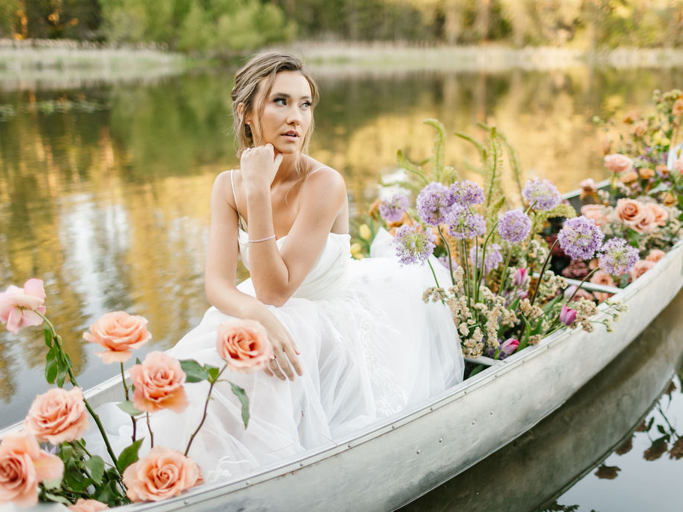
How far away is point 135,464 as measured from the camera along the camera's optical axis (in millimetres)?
1370

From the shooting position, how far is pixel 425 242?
1.98m

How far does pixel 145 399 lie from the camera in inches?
48.8

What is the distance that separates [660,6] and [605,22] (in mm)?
4503

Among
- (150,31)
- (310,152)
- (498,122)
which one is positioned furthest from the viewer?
(150,31)

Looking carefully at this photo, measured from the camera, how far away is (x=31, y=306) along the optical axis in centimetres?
142

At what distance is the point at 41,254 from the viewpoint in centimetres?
467

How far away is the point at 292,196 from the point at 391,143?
7.65 meters

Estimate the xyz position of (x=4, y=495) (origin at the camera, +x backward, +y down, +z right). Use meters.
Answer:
(-1.19, 0.47, -0.67)

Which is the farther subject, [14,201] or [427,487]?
[14,201]

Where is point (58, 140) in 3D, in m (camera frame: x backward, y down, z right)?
(-9.66, -1.86, -4.57)

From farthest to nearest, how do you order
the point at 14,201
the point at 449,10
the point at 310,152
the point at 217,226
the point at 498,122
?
the point at 449,10 → the point at 498,122 → the point at 310,152 → the point at 14,201 → the point at 217,226

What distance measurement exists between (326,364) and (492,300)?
698mm

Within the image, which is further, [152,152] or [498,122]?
[498,122]

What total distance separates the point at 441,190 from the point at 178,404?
46.2 inches

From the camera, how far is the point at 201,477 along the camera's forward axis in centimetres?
151

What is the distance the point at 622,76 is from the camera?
2277 cm

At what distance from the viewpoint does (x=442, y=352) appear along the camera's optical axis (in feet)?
7.16

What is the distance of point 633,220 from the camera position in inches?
113

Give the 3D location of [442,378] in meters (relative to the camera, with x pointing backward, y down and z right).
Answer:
(-2.09, 0.43, 0.36)

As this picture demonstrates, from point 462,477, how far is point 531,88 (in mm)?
17689

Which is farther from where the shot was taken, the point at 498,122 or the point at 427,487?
the point at 498,122

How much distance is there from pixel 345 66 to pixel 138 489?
98.0 ft
